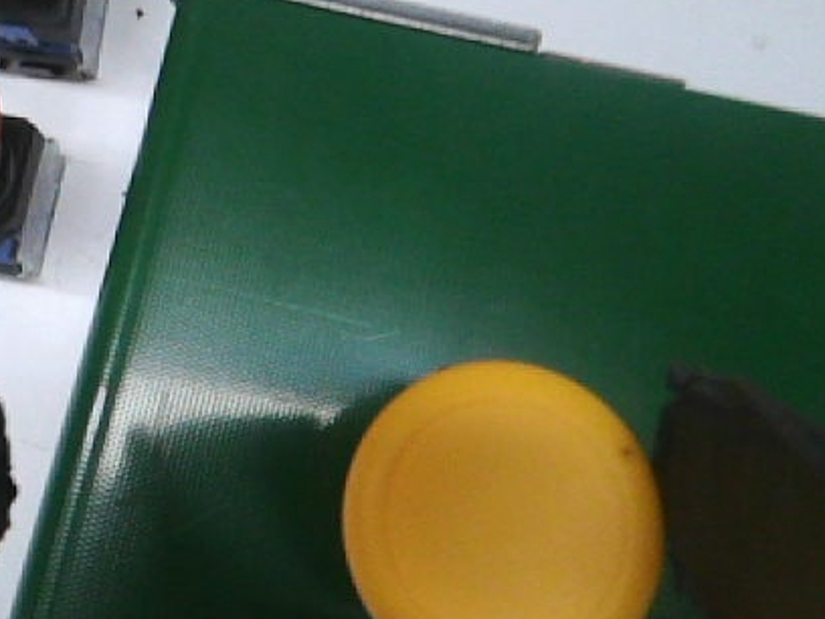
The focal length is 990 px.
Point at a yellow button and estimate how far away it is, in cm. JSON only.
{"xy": [502, 524], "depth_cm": 11.8}
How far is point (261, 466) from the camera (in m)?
0.195
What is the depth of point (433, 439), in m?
0.120
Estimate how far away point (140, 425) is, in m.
0.196
